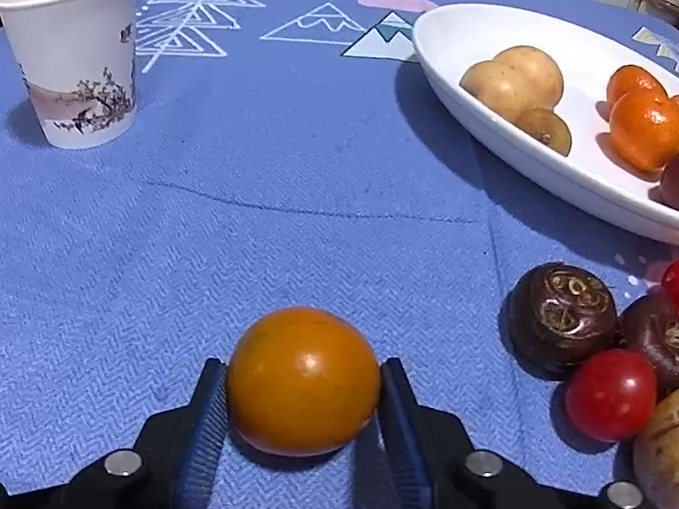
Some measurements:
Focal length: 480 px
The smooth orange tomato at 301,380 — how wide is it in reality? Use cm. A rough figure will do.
about 4 cm
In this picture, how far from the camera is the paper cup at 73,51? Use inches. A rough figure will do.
about 7 in
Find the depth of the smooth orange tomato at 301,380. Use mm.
about 104 mm
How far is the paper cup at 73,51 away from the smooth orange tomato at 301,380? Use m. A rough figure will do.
about 0.17 m
